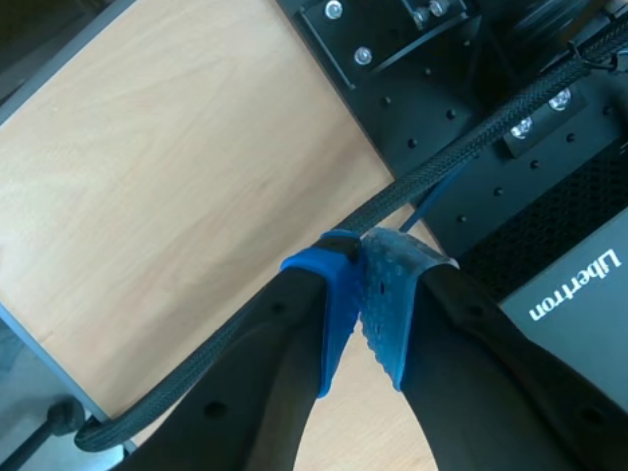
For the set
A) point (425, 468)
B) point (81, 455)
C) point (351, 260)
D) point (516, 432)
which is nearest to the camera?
point (516, 432)

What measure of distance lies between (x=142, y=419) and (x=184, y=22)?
0.791 feet

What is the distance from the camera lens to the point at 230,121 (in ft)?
1.035

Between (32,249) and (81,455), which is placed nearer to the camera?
(32,249)

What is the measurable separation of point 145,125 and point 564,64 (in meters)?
0.226

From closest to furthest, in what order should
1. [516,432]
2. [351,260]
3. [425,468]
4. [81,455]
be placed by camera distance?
1. [516,432]
2. [351,260]
3. [425,468]
4. [81,455]

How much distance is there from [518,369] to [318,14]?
0.266m

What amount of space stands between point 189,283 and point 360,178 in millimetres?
126

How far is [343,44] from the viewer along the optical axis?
30.3 centimetres

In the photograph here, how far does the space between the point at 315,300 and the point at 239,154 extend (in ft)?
0.767

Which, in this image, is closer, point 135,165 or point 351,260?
point 351,260

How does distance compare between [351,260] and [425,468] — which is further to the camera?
[425,468]

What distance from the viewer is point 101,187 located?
0.311m

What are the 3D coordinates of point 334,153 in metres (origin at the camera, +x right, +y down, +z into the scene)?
(0.012, -0.051, 0.329)

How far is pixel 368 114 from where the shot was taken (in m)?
0.323

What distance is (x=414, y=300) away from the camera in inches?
4.20

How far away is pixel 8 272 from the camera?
12.28 inches

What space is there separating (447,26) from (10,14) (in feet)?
1.220

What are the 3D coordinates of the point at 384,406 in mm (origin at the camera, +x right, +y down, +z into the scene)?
(50, 120, 370)

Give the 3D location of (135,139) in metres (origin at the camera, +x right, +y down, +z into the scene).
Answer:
(-0.105, -0.056, 0.309)

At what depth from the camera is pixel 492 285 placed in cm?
30.0

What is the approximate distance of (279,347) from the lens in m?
0.083

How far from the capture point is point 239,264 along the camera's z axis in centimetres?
33.3
